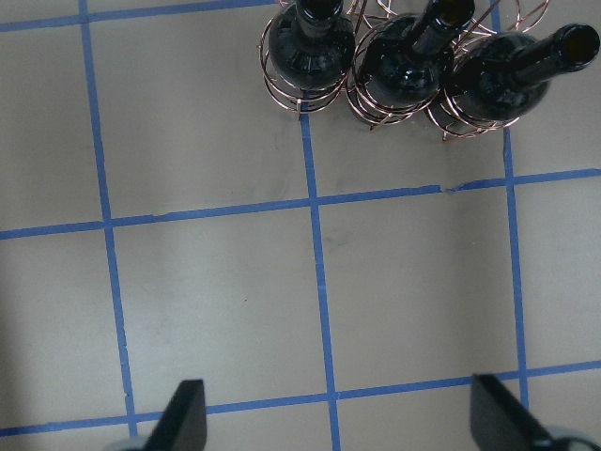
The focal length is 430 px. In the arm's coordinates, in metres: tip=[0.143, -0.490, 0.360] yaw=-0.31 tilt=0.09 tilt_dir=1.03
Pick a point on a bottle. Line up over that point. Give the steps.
Bottle: pixel (312, 39)
Spot straight below the gripper: (307, 272)
Error right in the picture ≈ 0.000 m
Error up in the picture ≈ 0.191 m
Picture right, in the arm's axes = (cos(yaw), sin(yaw)) = (cos(-0.31), sin(-0.31)) = (0.952, -0.305)
Picture up, in the arm's axes = (-sin(yaw), cos(yaw)) = (0.305, 0.952)
Move = error right * picture right + error up * picture up = 0.000 * (0.952, -0.305) + 0.191 * (0.305, 0.952) = (0.058, 0.182) m
Target = tip + move = (0.143, -0.490) + (0.058, 0.182) = (0.201, -0.308) m
Length of the move = sqrt(0.058^2 + 0.182^2) = 0.191 m
Lined up before the move (within 0.02 m)? 0.191 >= 0.02, so no
